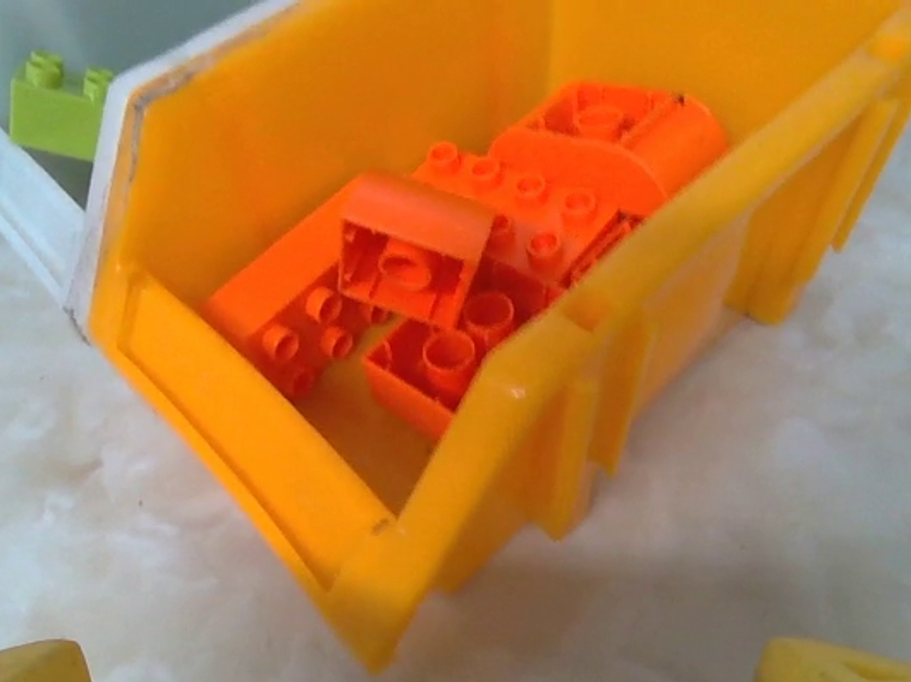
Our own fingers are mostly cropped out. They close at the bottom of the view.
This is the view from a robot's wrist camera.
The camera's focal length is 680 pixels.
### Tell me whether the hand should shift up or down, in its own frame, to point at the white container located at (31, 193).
To aim directly at the white container located at (31, 193), the end effector must shift, in its own frame, up.

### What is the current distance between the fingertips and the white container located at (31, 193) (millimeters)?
The white container is 188 mm away.

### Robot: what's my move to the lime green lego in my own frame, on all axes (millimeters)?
Move 115 mm to the left, 70 mm up and 164 mm forward.

